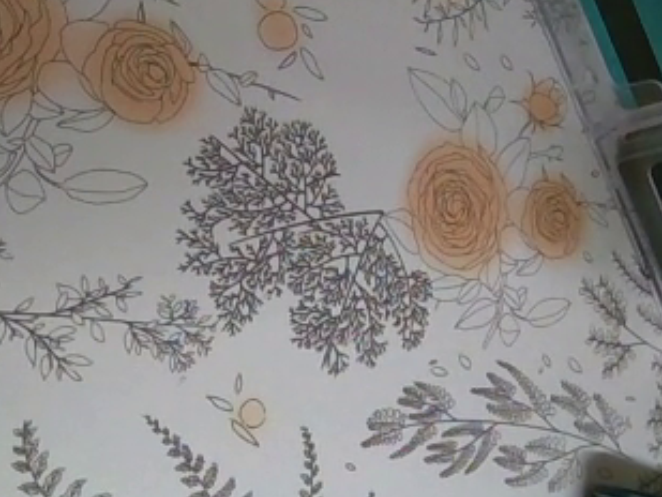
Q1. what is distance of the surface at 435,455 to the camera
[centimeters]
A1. 24.7 cm.

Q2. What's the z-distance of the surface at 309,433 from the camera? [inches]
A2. 8.8 in.

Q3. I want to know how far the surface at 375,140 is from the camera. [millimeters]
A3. 243 mm.

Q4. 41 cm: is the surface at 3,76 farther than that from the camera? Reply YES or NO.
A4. NO.

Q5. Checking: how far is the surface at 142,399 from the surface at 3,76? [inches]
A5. 3.2 in.

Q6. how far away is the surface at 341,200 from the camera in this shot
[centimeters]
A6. 23.5 cm.

